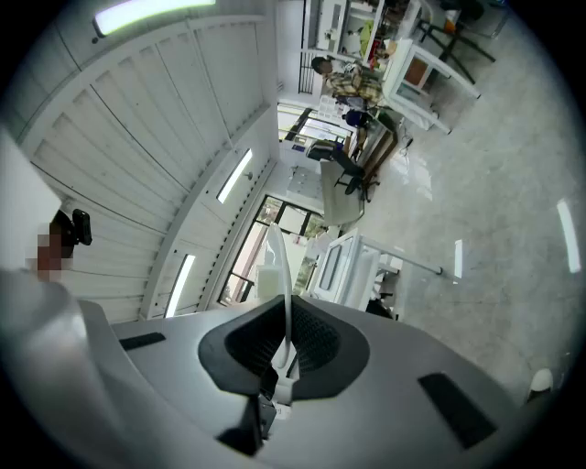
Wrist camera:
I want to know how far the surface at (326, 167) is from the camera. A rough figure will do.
368 centimeters
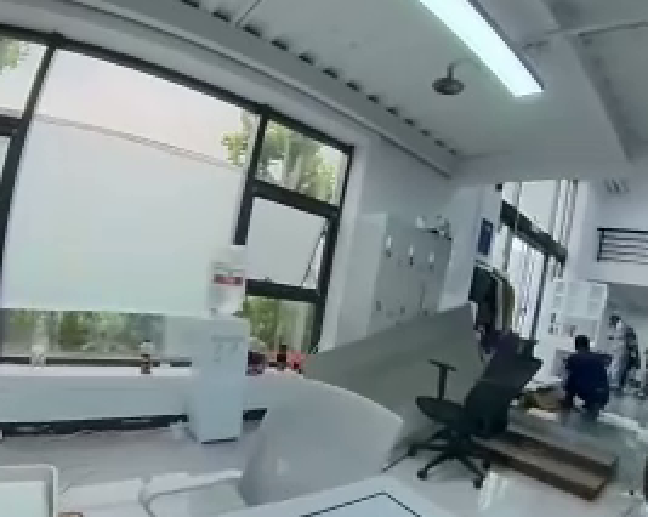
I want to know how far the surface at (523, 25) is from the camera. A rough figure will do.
192 centimeters
